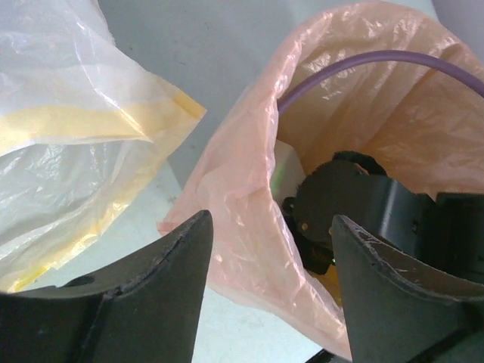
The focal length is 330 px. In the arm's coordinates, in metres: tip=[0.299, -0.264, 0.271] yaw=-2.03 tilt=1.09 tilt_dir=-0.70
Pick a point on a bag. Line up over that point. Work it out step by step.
Bag: at (246, 190)
Going straight down, the gripper lands at: (238, 224)
Error right in the picture ≈ -0.003 m
Error up in the picture ≈ 0.017 m
Picture right, in the arm's axes = (cos(yaw), sin(yaw)) = (cos(-2.03), sin(-2.03)) = (-0.443, -0.896)
Picture up, in the arm's axes = (-sin(yaw), cos(yaw)) = (0.896, -0.443)
Move = error right × picture right + error up × picture up = -0.003 × (-0.443, -0.896) + 0.017 × (0.896, -0.443) = (0.017, -0.005) m
Goal = tip + move = (0.299, -0.264) + (0.017, -0.005) = (0.316, -0.269) m
Distance to move = √(0.017² + (-0.005)²) = 0.018 m
Lined up before the move (within 0.02 m)? 0.018 < 0.02, so yes
